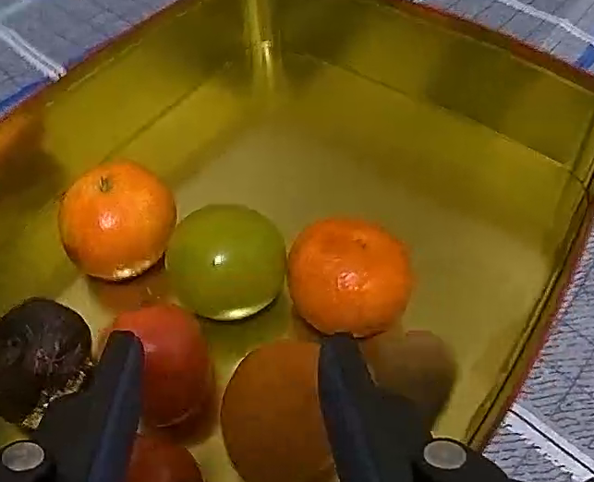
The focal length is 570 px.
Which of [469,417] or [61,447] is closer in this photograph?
[61,447]

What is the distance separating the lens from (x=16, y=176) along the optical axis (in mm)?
192

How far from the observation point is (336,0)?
22.9 centimetres

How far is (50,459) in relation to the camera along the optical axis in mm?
73

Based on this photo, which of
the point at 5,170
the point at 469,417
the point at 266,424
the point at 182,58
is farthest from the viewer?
the point at 182,58

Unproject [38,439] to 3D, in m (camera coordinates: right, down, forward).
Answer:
(-0.040, 0.032, 0.080)

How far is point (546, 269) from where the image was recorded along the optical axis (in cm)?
19.1

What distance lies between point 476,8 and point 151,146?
0.202 meters

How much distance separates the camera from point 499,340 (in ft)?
0.579

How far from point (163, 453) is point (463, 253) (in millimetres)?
123

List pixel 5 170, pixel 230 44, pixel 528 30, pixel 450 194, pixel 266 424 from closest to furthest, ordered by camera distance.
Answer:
pixel 266 424
pixel 5 170
pixel 450 194
pixel 230 44
pixel 528 30

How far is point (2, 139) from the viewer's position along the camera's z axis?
0.584 ft

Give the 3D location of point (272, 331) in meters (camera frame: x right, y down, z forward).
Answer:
(-0.007, 0.029, 0.180)

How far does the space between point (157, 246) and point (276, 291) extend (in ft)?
0.141

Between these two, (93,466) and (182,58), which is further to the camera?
(182,58)

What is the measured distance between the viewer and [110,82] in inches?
8.24

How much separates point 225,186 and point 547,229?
12.6 cm

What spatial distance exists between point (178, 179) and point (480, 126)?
0.129 metres

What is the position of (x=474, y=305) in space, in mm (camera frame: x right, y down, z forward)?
(60, 22, 184)

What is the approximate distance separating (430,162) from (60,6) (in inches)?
10.15

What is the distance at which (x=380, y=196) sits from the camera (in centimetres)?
21.3

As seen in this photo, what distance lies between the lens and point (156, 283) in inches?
7.56
